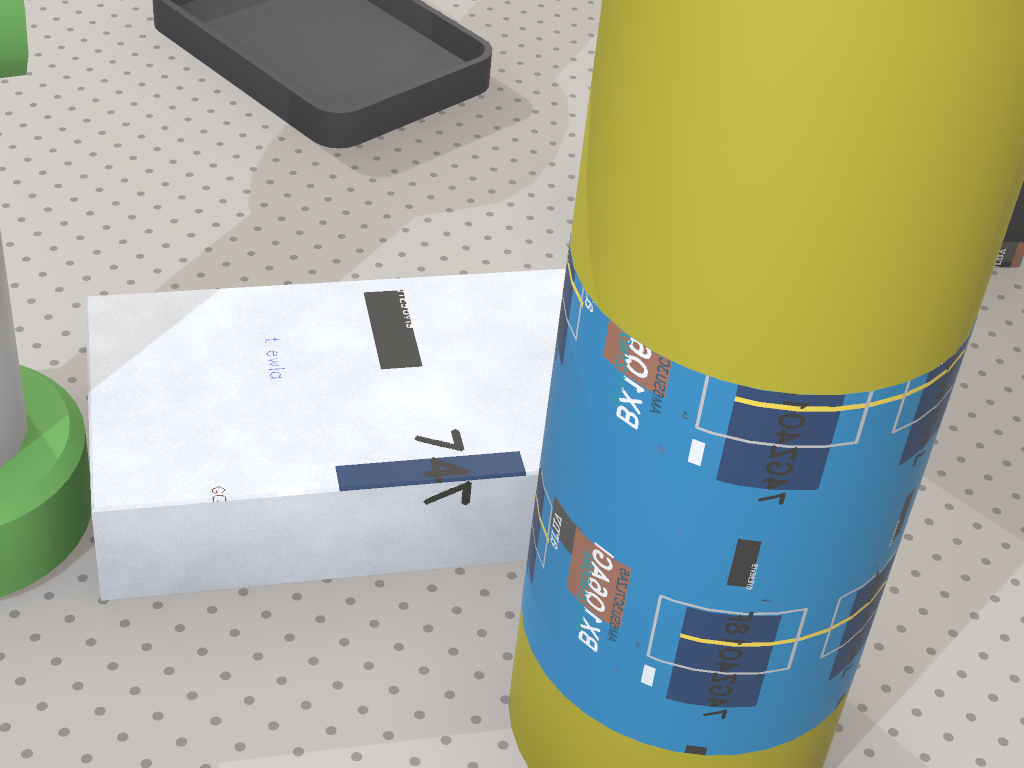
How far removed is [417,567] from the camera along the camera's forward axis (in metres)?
0.488

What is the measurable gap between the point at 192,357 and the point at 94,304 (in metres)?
0.040

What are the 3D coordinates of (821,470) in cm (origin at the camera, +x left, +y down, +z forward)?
(-6.3, 1.8, 33.9)

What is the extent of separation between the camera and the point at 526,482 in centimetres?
47.4

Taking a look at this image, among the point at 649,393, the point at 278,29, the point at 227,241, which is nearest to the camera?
the point at 649,393

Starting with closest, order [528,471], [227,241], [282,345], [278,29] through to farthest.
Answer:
[528,471] → [282,345] → [227,241] → [278,29]

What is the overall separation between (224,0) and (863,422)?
48.0cm

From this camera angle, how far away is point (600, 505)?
1.197 ft

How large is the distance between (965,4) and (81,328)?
14.30 inches

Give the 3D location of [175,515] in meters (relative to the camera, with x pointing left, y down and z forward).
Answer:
(0.092, 0.036, 0.454)

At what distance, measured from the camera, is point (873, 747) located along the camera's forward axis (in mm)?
455

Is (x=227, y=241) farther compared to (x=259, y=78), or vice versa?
(x=259, y=78)

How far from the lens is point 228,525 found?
0.461 m

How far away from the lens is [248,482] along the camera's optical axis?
460 millimetres

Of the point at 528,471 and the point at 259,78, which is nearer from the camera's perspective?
the point at 528,471

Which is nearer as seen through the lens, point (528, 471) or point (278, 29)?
point (528, 471)

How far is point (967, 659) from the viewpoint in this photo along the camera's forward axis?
0.482 m

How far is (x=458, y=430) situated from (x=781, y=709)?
0.136m

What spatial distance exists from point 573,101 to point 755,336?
15.69 inches

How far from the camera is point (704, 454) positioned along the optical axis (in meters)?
0.338

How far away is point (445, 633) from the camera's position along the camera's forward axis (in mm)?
473

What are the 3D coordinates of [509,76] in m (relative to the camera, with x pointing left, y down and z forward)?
(0.001, -0.131, 0.710)

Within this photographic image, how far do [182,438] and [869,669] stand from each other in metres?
0.207
